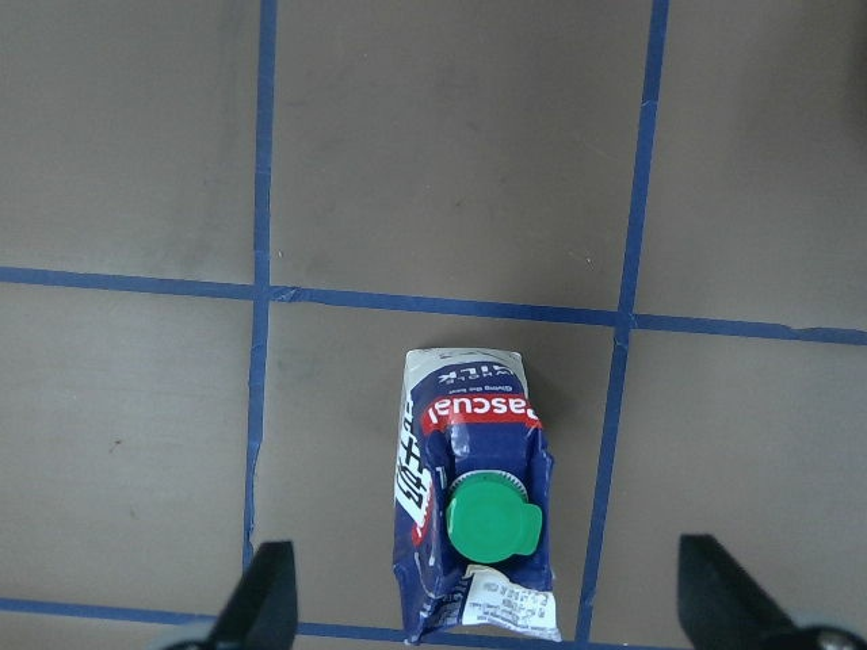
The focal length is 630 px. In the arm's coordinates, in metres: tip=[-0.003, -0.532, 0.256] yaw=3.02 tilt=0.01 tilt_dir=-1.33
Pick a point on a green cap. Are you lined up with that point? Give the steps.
Green cap: at (492, 524)
Going straight down, the gripper lands at: (469, 456)
Gap right in the image: about 0.008 m
Gap up in the image: about -0.022 m
Image right, in the arm's axes = (cos(yaw), sin(yaw)) = (cos(3.02), sin(3.02)) = (-0.993, 0.121)
Image up, in the arm's axes = (-sin(yaw), cos(yaw)) = (-0.121, -0.993)
Move = gap right * image right + gap up * image up = 0.008 * (-0.993, 0.121) + (-0.022) * (-0.121, -0.993) = (-0.005, 0.023) m
Target = tip + move = (-0.003, -0.532) + (-0.005, 0.023) = (-0.008, -0.509) m
Distance to move = sqrt((-0.005)^2 + 0.023^2) = 0.024 m
Lined up (within 0.02 m)? 0.024 >= 0.02, so no
